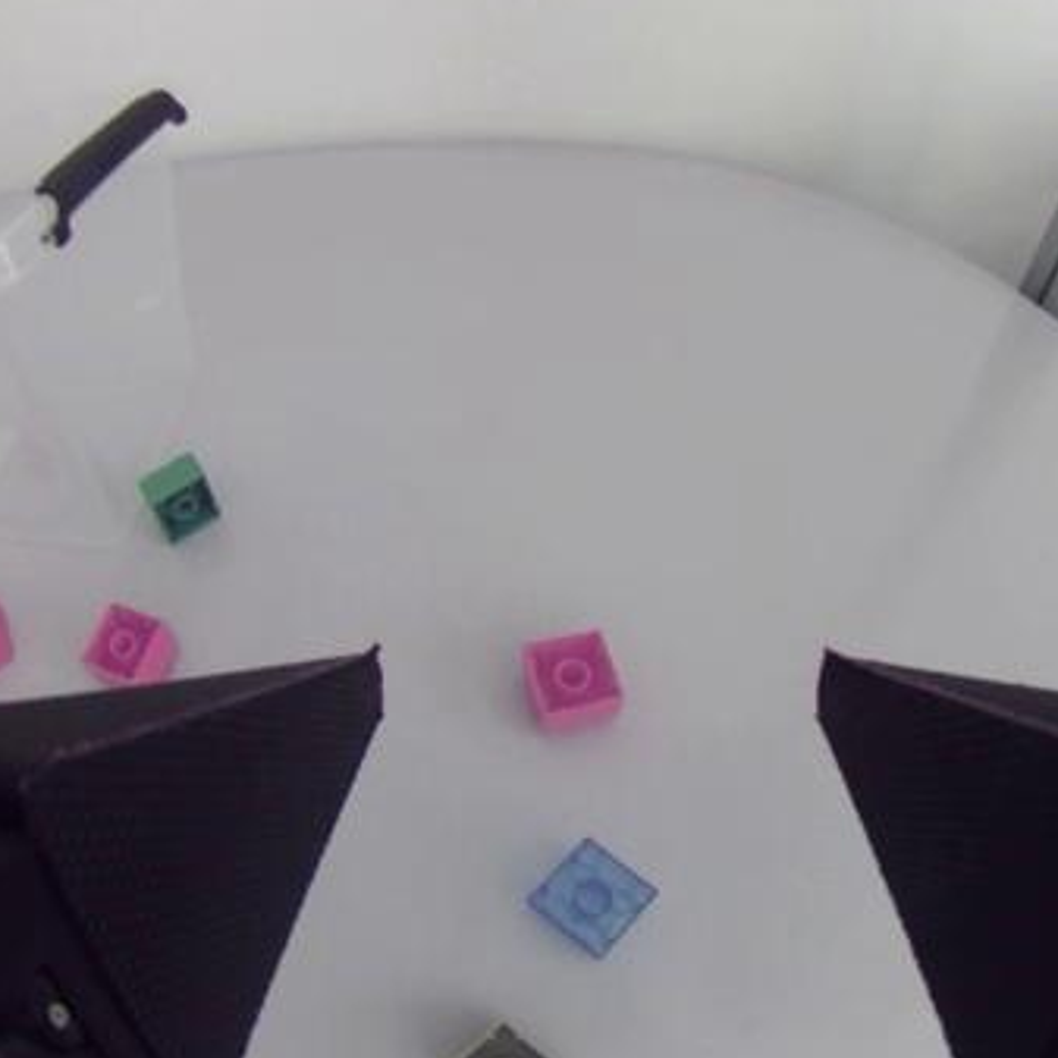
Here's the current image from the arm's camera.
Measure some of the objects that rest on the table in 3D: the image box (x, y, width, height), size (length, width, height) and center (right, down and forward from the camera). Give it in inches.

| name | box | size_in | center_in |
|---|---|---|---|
| pink toy block | [521, 631, 101, 100] | [1.3, 1.3, 0.8] | [0.6, 2.4, 10.8] |
| green toy block | [141, 452, 79, 91] | [1.2, 0.8, 1.2] | [-6.7, -0.5, 12.5] |

